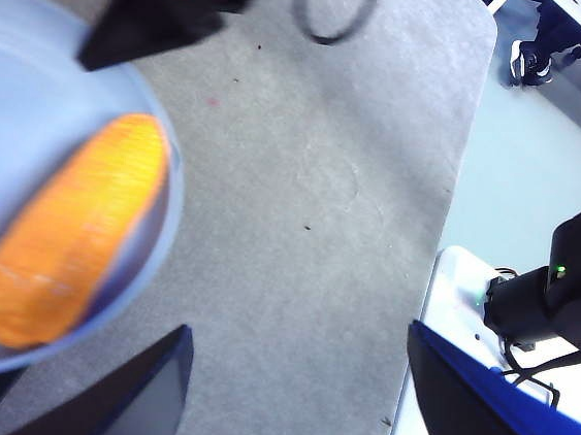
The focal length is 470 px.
<question>How far into the scene is the corn located at (67, 248), counting from the camera?</question>
<answer>0.251 meters</answer>
<question>How far would I have to move to get from the plate located at (26, 99) to the corn located at (67, 248) in a straight line?</question>
<answer>0.117 meters</answer>
<question>depth of the spot at pixel (296, 125) relative to the plate located at (26, 99), how much more</question>
<answer>0.130 meters</answer>
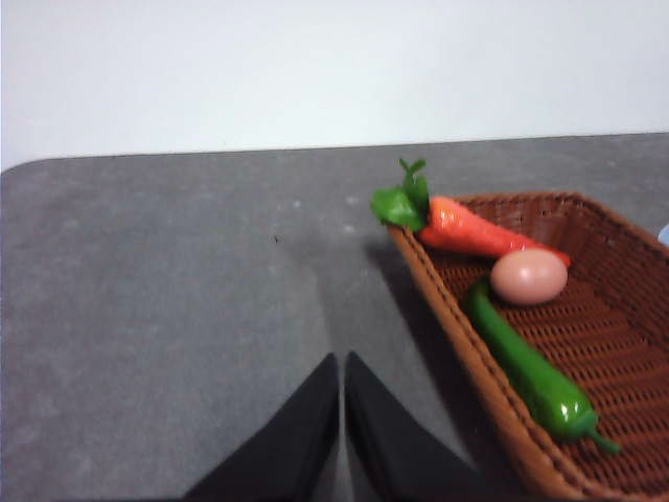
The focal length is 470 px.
<question>How far into the scene is the spot at pixel (21, 158), counting from the camera?</question>
<answer>0.705 meters</answer>
<question>How far would I have to move to get from the green pepper located at (528, 371) to the spot at pixel (21, 158) in a straight line?</question>
<answer>0.753 meters</answer>
<question>depth of the spot at pixel (188, 17) relative to the spot at pixel (574, 395), how much more</question>
<answer>0.398 meters</answer>
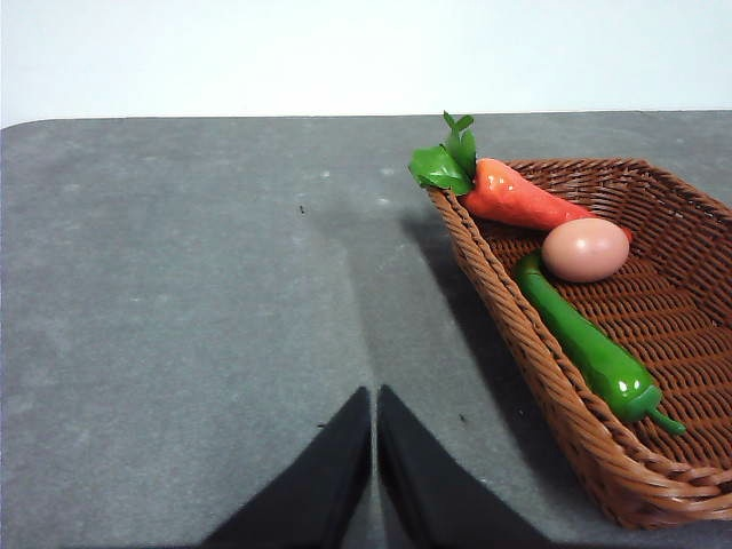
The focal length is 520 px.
<question>How far into the scene is the red-orange carrot located at (522, 200), counting from the camera?</question>
<answer>0.375 meters</answer>
<question>How far would I have to move to get from the red-orange carrot located at (522, 200) to the green pepper located at (585, 341) in a straight line?</question>
<answer>0.141 meters</answer>
<question>depth of the pinkish egg located at (585, 248) relative to the green pepper located at (585, 341), how much more</question>
<answer>0.079 meters</answer>
